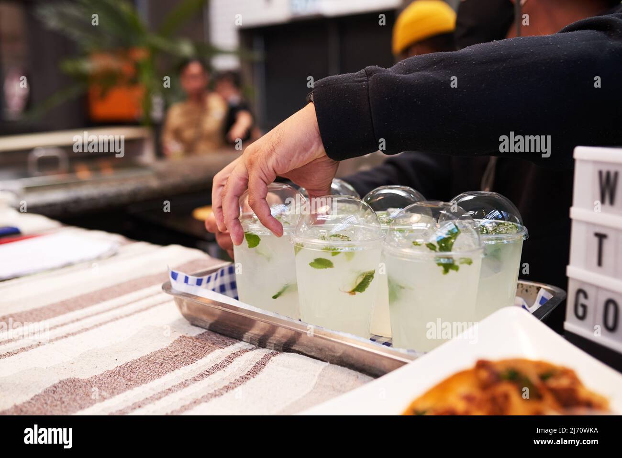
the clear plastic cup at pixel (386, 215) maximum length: 6.7 inches.
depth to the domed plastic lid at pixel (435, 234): 29.6 inches.
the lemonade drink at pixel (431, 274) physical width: 3.4 inches.
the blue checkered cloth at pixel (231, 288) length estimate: 17.9 inches.
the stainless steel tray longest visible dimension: 14.4 inches.
